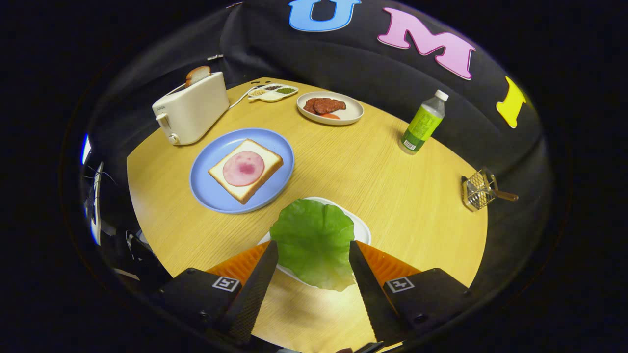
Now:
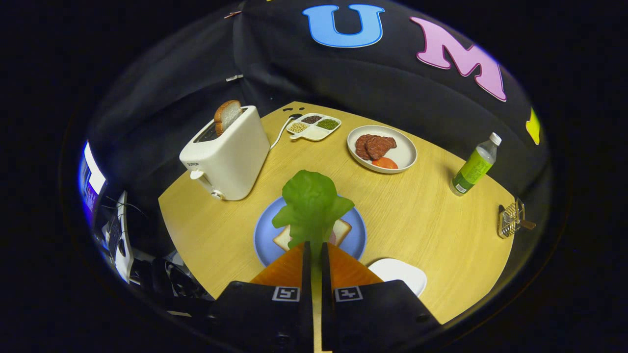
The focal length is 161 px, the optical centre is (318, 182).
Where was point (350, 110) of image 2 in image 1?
[312, 84]
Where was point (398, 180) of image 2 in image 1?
[340, 131]
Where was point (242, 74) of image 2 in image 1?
[222, 54]
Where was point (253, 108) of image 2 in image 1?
[220, 73]
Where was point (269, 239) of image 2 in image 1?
[205, 170]
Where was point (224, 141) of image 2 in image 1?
[189, 90]
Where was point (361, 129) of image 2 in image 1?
[314, 94]
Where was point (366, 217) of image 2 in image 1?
[300, 156]
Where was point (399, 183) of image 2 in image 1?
[341, 133]
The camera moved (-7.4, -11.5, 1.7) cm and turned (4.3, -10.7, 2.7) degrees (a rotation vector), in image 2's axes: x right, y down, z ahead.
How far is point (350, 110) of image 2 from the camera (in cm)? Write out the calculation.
Match in image 1: (312, 84)
Lens distortion: too large to triangulate
Depth ≈ 61.6 cm
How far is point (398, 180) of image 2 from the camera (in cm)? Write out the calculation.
Match in image 1: (340, 131)
Lens distortion: too large to triangulate
Depth ≈ 36.1 cm
